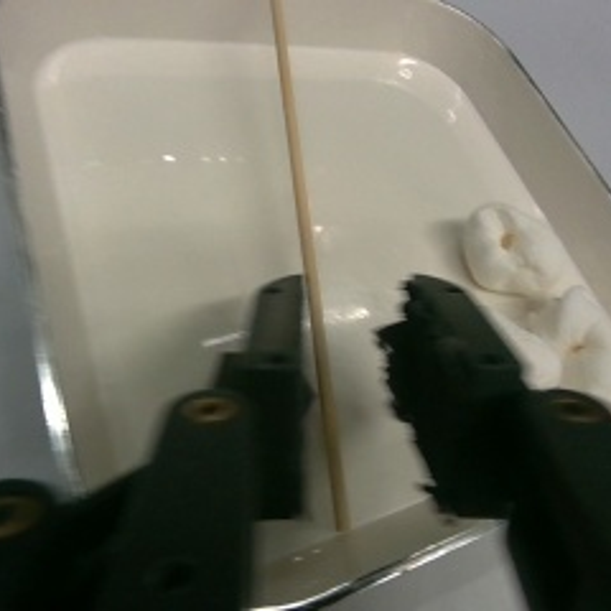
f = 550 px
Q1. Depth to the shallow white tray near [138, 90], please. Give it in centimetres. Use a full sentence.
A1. Seen from the camera, the shallow white tray near [138, 90] lies at a depth of 14.0 cm.

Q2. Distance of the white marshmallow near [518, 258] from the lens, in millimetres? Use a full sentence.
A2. From the lens, the white marshmallow near [518, 258] is about 136 mm away.

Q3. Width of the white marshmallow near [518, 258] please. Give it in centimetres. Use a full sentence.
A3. For the white marshmallow near [518, 258], the width is 2.5 cm.

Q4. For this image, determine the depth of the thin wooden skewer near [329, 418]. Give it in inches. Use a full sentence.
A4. Looking through the camera, the thin wooden skewer near [329, 418] is about 4.4 in away.

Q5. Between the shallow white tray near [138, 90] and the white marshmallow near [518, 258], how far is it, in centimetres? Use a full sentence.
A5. The segment joining the white marshmallow near [518, 258] and the shallow white tray near [138, 90] has a length of 10.5 cm.

